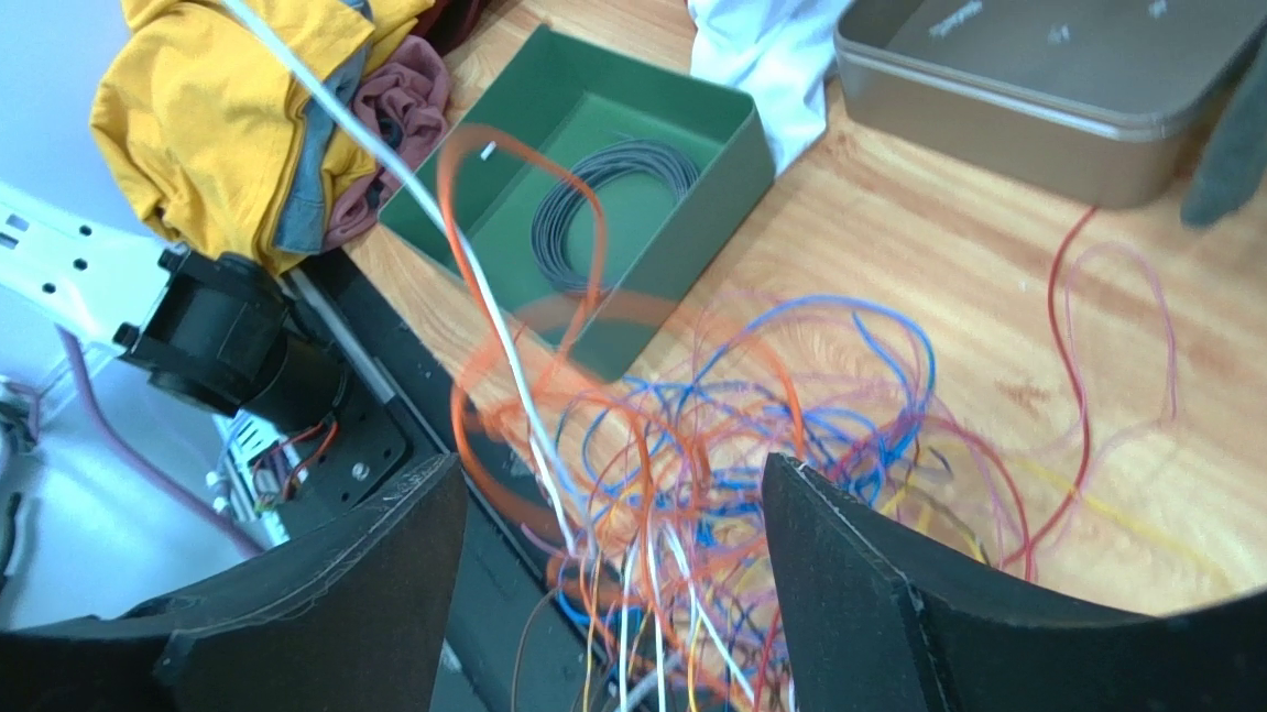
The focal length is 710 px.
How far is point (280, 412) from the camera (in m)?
0.468
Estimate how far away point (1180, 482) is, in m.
0.299
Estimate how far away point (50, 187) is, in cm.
60.1
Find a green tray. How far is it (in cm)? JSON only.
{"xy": [575, 97], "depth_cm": 54.8}
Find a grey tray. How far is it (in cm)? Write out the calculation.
Pixel: (1020, 100)
Edges: (847, 103), (1209, 103)
Apparent span = 1209 - 847 = 362 px
Real span ≈ 17.6 cm
Distance from the camera = focal length · real span / apparent span = 710 · 17.6 / 362 = 34.5 cm
